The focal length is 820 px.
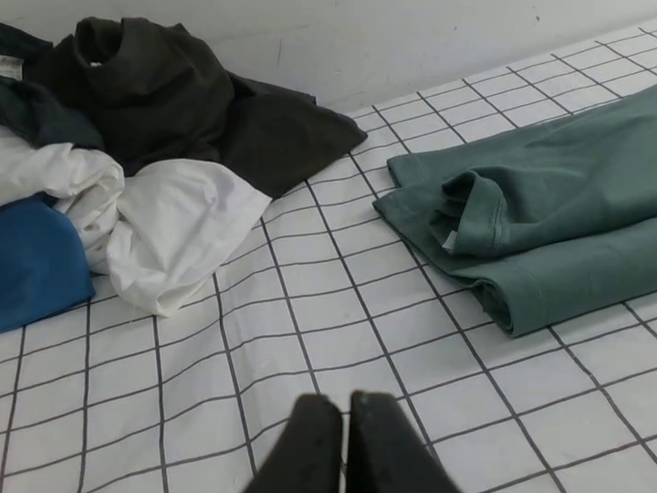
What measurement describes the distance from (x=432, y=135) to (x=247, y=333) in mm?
303

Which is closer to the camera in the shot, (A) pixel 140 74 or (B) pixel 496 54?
(A) pixel 140 74

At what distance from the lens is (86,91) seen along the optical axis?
2.186ft

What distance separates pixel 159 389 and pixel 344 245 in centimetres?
17.5

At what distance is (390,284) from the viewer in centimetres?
55.4

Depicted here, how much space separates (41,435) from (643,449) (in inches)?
13.41

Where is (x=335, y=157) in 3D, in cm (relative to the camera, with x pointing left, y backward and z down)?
(-0.6, -73.0, -7.9)

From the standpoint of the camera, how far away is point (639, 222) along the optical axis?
0.518 metres

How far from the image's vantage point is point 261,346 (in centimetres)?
51.4

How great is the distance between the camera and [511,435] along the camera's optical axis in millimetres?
421

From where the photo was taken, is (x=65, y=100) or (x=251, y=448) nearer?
(x=251, y=448)

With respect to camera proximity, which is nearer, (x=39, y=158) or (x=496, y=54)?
(x=39, y=158)

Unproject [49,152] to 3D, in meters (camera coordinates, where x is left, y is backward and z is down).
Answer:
(0.210, -0.623, -0.071)

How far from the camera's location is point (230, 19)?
30.38 inches

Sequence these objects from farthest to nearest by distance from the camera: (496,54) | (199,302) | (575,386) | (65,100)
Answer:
1. (496,54)
2. (65,100)
3. (199,302)
4. (575,386)

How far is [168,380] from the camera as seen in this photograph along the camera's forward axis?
0.518m

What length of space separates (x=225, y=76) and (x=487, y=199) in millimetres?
279

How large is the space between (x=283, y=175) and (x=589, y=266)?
29.8 cm

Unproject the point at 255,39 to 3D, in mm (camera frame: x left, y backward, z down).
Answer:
(70, -787, -198)

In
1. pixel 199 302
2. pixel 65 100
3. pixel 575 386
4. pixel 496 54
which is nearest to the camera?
pixel 575 386

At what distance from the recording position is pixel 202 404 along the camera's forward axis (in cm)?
48.4

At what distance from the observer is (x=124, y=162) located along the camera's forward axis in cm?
67.2

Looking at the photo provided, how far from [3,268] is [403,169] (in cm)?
32.0
